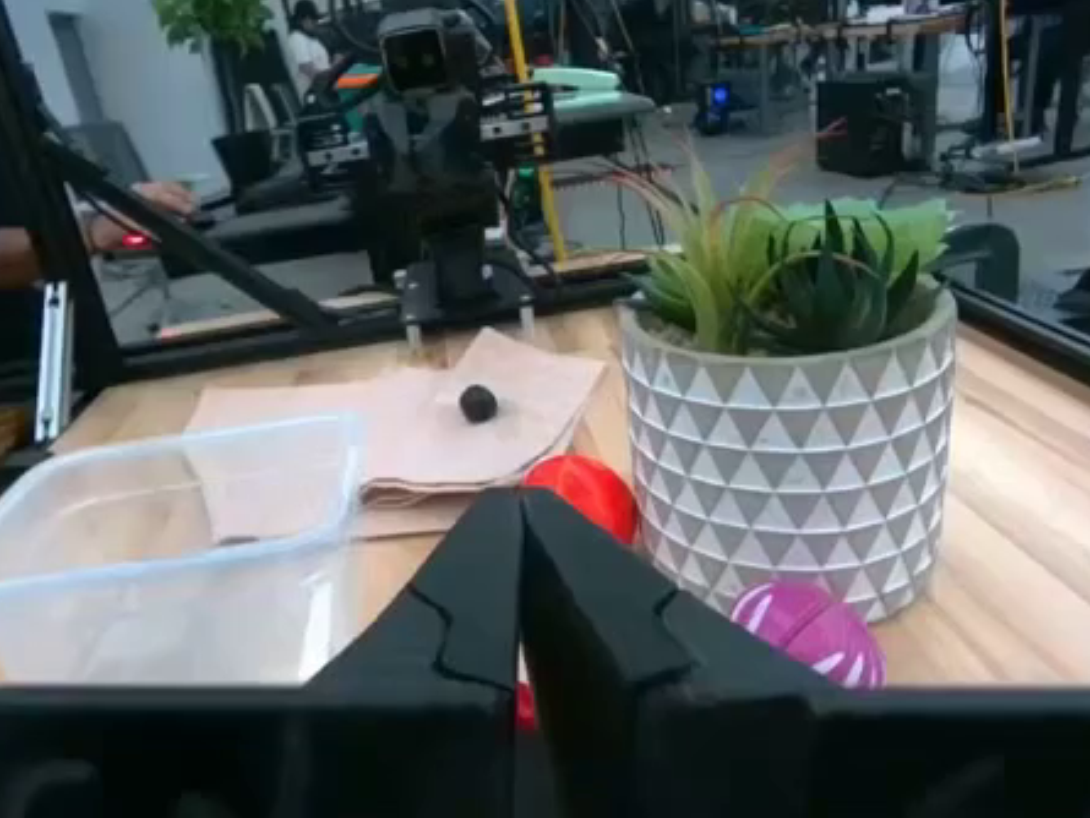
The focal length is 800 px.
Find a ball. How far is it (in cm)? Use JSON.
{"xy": [789, 613], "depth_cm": 28.1}
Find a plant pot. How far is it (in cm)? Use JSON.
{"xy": [789, 449], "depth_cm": 29.1}
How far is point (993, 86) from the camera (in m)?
3.48
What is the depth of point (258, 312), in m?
0.86
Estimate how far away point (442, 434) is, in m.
0.54
